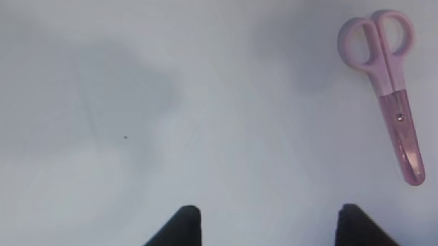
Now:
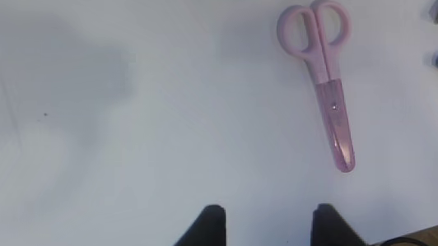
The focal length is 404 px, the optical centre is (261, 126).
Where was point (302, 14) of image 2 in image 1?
[363, 26]
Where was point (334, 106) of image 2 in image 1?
[400, 118]
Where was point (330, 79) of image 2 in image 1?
[394, 90]
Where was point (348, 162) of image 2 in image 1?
[417, 175]
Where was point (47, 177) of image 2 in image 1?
[125, 197]
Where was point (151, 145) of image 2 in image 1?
[219, 163]
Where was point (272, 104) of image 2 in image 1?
[336, 119]
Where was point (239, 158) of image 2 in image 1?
[305, 174]
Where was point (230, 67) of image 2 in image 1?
[293, 83]
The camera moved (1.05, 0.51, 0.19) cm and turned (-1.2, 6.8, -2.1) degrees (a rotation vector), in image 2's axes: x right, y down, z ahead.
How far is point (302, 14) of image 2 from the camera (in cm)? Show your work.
Match in image 1: (363, 26)
Lens distortion: small
With the camera's turn undone = (363, 26) rotated by (1.2, -6.8, 2.1) degrees = (317, 22)
Parallax in x = 317 - 302 = 15 px
Pixels from centre = 317 - 261 = 56 px
Depth = (focal length * move right - pixels from centre * move ahead) / parallax = (404 * 1.05 - 56 * 0.19) / 15 = (424.2 - 10.64) / 15 = 413.56 / 15 = 27.6 cm
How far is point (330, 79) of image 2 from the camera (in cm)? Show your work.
Match in image 1: (394, 90)
Lens distortion: small
With the camera's turn undone = (394, 90) rotated by (1.2, -6.8, 2.1) degrees = (344, 87)
Parallax in x = 344 - 330 = 14 px
Pixels from centre = 344 - 261 = 83 px
Depth = (focal length * move right - pixels from centre * move ahead) / parallax = (404 * 1.05 - 83 * 0.19) / 14 = (424.2 - 15.77) / 14 = 408.43 / 14 = 29.2 cm
